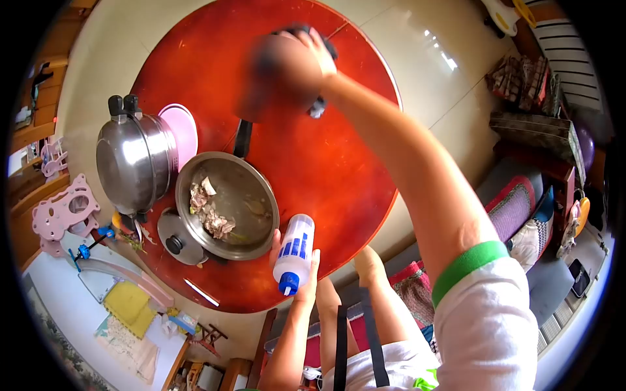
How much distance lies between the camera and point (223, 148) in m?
0.440

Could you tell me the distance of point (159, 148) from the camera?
35.7 cm

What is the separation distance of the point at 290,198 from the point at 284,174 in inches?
2.46

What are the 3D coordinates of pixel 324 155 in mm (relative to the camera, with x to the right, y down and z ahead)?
(24, -69, 427)

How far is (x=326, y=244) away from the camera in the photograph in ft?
1.708

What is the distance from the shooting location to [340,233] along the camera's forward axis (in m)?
0.500

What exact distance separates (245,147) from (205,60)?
26.9cm

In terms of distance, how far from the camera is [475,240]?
112 mm

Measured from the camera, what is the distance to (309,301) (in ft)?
1.237

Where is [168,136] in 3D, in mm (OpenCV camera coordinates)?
(-350, -125, 380)

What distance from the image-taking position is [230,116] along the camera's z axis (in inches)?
16.43

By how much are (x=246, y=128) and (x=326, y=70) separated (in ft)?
0.615

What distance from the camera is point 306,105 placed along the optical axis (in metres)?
0.390

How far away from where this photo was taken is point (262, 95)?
394 mm

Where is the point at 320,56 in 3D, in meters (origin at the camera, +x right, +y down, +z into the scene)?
(0.015, -0.256, 0.329)
